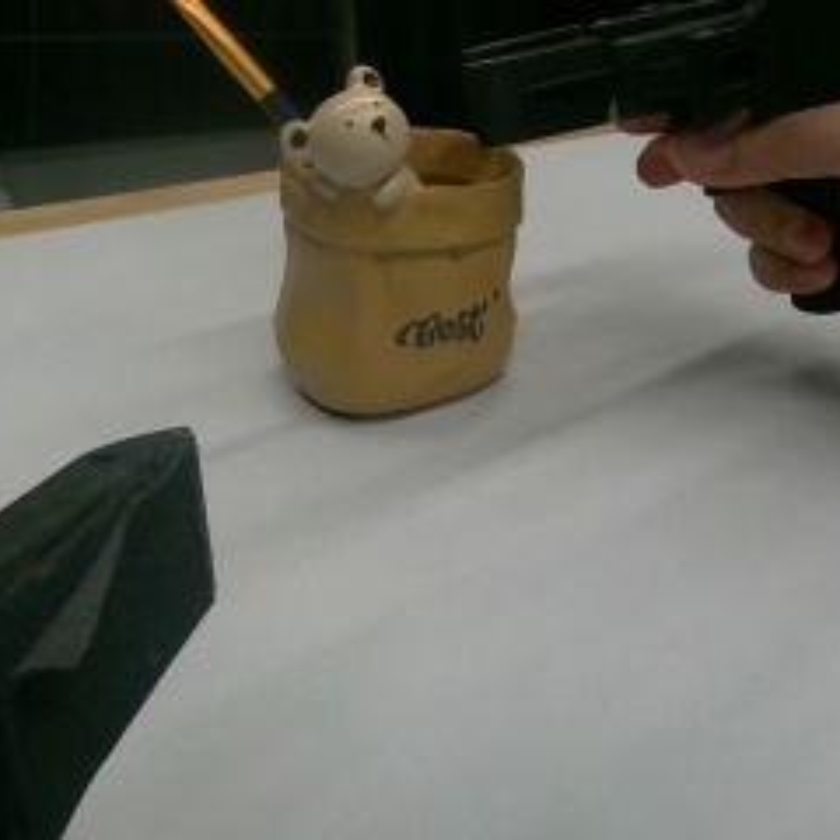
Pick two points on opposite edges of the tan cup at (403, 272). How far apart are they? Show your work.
True size ~ 7.1 cm
Edges: (289, 270), (510, 275)
Apparent size = sqrt((510 - 289)**2 + (275 - 270)**2) = 221 px
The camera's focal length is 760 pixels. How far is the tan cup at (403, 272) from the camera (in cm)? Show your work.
Depth = focal length * true size / apparent size = 760 * 7.1 / 221 = 24.4 cm
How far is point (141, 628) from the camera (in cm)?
7.5
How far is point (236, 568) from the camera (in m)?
0.197
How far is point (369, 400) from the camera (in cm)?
24.8
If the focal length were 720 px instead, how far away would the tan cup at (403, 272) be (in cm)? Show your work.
Depth = focal length * true size / apparent size = 720 * 7.1 / 221 = 23.1 cm
